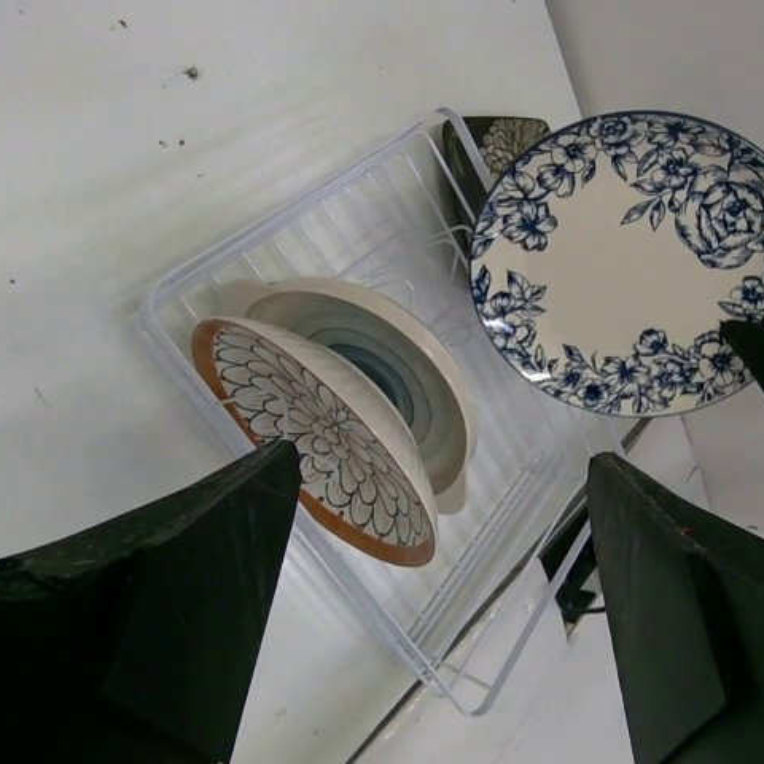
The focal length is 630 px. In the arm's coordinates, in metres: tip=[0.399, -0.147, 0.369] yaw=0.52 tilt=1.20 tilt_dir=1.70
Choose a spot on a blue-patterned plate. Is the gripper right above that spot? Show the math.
Blue-patterned plate: pixel (640, 229)
Going straight down, the gripper lands at: (74, 469)
Gap right in the image: about 0.246 m
Gap up in the image: about 0.155 m
Image right, in the arm's axes = (cos(yaw), sin(yaw)) = (cos(0.52), sin(0.52)) = (0.868, 0.497)
Image up, in the arm's axes = (-sin(yaw), cos(yaw)) = (-0.497, 0.868)
Move = gap right * image right + gap up * image up = 0.246 * (0.868, 0.497) + 0.155 * (-0.497, 0.868) = (0.136, 0.257) m
New position = tip + move = (0.399, -0.147) + (0.136, 0.257) = (0.535, 0.110) m
Length of the move = sqrt(0.136^2 + 0.257^2) = 0.291 m
Lined up (within 0.02 m)? 0.291 >= 0.02, so no
